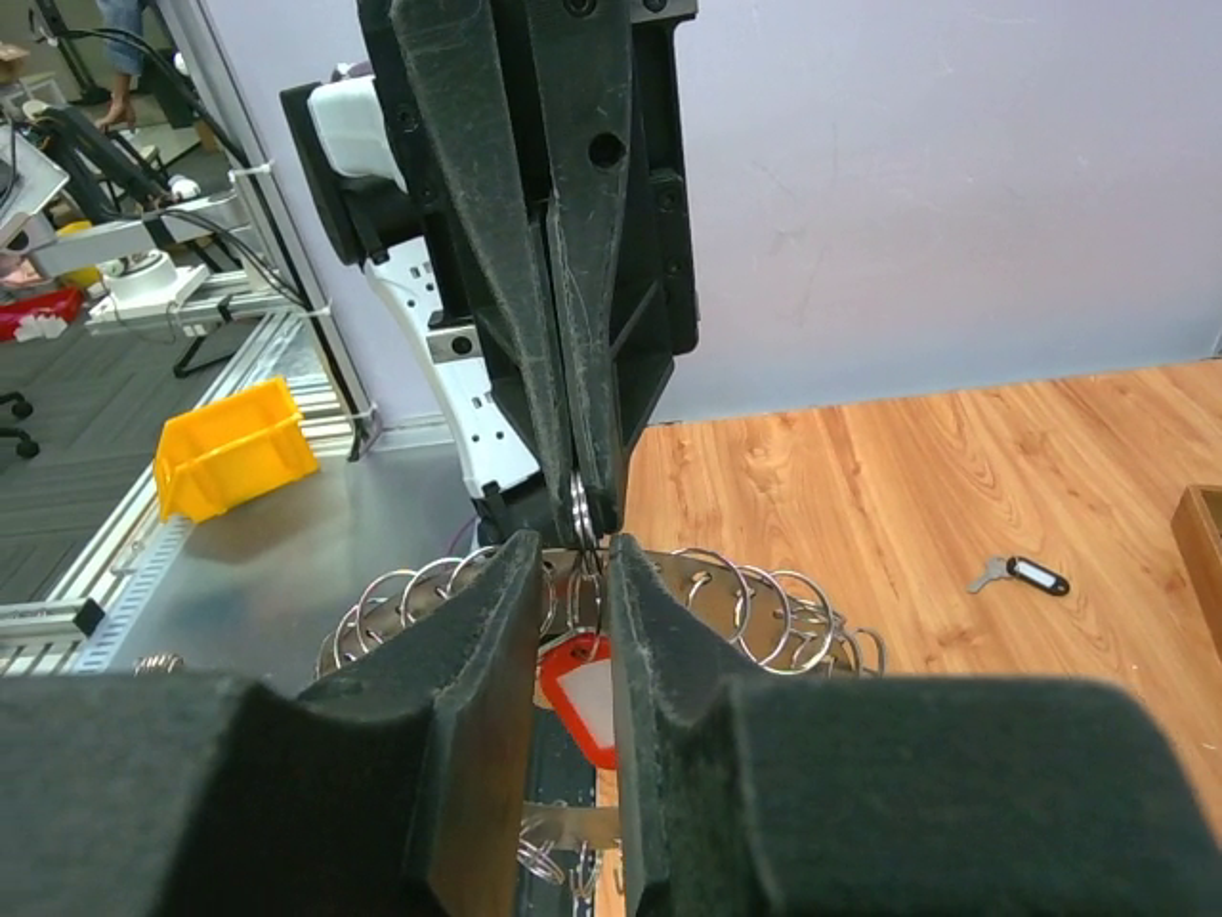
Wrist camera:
Q: Before the grasp: does the yellow bin at x=231, y=449 fit within a 7.7 centimetres grip aperture?
A: no
Q: Depth reading at the yellow bin at x=231, y=449? Tell me briefly.
A: Roughly 80.7 centimetres.
